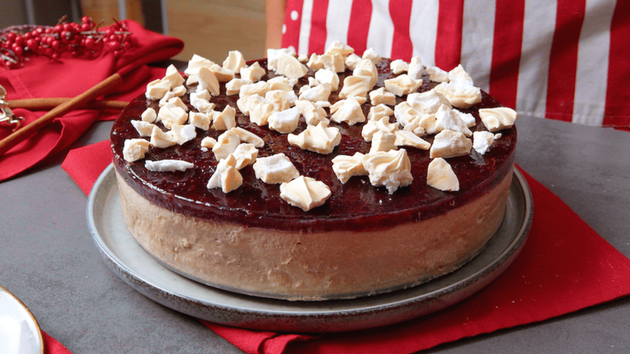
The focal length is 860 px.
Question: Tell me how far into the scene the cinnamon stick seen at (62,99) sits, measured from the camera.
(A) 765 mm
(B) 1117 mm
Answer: A

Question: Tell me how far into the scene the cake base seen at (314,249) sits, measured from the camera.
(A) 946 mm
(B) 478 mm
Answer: B

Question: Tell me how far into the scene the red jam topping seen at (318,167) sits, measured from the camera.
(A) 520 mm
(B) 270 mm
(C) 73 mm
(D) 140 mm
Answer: A

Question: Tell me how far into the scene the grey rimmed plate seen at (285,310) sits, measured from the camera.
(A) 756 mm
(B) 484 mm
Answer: B

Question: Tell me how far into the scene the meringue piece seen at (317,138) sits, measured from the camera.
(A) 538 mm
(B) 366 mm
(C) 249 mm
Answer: A

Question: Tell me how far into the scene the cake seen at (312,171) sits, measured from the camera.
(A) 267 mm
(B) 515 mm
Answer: B

